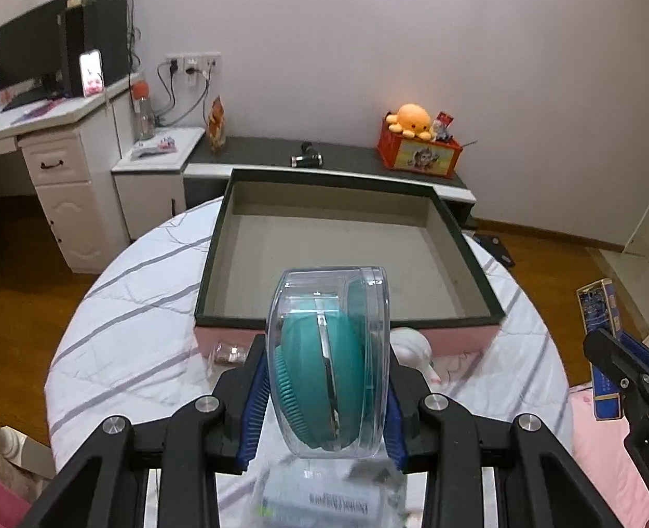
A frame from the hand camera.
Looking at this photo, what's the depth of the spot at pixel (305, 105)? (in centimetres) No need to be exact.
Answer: Looks like 128 centimetres.
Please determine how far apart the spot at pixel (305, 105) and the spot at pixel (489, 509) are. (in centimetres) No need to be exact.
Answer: It comes to 143 centimetres.
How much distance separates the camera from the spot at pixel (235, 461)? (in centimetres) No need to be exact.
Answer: 6 centimetres or so.
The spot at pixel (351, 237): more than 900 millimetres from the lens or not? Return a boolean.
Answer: False
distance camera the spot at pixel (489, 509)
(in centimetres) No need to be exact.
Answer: About 18 centimetres from the camera.
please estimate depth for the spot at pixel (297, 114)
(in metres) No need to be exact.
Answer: About 1.30 metres from the camera.
